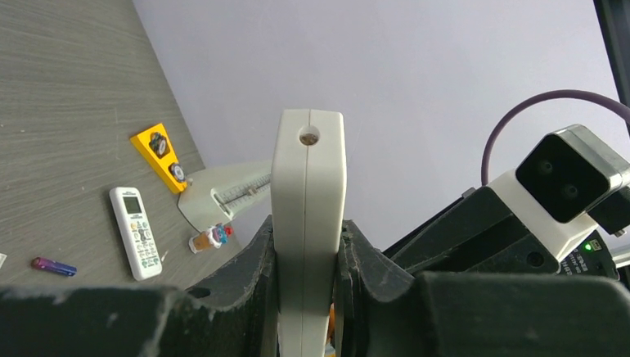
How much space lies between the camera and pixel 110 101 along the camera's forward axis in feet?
1.880

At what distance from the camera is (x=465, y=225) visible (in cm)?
19.5

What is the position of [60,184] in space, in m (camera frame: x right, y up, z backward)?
(-0.305, -0.007, -0.423)

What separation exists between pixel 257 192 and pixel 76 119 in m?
0.312

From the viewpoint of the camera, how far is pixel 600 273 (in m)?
0.233

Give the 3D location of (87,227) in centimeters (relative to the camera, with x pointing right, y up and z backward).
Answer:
(-28.3, -6.1, -43.9)

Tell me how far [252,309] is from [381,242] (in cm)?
82.8

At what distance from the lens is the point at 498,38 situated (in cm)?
76.4

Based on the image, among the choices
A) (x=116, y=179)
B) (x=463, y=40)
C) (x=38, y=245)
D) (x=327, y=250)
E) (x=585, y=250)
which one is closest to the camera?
(x=327, y=250)

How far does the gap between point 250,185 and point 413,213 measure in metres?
0.409

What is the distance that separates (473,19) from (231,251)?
2.430ft

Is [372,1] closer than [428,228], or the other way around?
[428,228]

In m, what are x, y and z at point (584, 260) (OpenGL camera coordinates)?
(0.183, -0.056, -0.234)

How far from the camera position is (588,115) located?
776 millimetres

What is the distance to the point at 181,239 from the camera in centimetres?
62.6

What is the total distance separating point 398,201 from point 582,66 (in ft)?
1.626

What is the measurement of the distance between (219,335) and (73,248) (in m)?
0.452

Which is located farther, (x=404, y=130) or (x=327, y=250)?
(x=404, y=130)

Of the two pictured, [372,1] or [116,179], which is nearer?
[116,179]

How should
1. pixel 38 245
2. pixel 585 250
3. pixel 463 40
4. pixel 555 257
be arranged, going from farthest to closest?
1. pixel 463 40
2. pixel 38 245
3. pixel 585 250
4. pixel 555 257

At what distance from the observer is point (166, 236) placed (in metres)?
0.588

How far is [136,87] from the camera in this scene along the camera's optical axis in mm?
664

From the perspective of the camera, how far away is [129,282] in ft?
1.554
